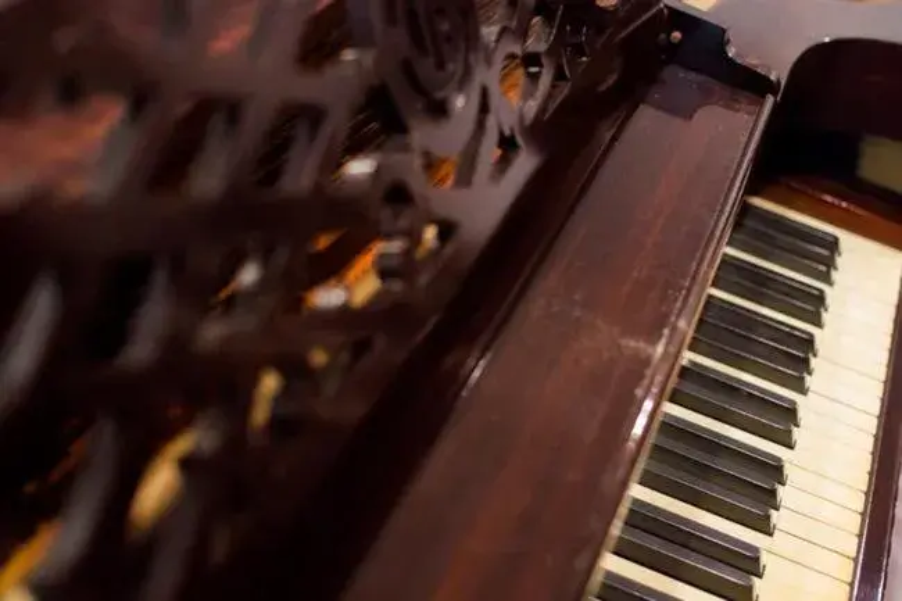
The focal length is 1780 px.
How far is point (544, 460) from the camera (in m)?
0.949
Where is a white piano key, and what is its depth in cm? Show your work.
Position in the image: (772, 546)
Edges: (633, 487), (849, 579)
Apparent size = √((849 − 633)² + (579 − 487)²) = 235 px
Real size ≈ 14.5 cm
Distance = focal length × real size / apparent size = 1780 × 14.5 / 235 = 109.8 cm
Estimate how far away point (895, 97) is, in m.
1.360
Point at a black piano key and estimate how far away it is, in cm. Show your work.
Position in the image: (695, 536)
Edges: (630, 510), (763, 565)
Apparent size = √((763 − 630)² + (565 − 510)²) = 144 px
Real size ≈ 8.6 cm
Distance = focal length × real size / apparent size = 1780 × 8.6 / 144 = 106.3 cm
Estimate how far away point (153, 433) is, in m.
0.729
